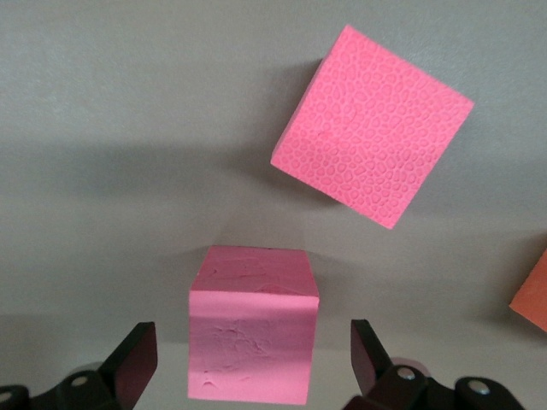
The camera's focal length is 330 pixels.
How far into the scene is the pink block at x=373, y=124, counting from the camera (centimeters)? Roughly 13.0 centimeters.
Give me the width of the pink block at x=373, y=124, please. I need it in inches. Roughly 2.3 inches.
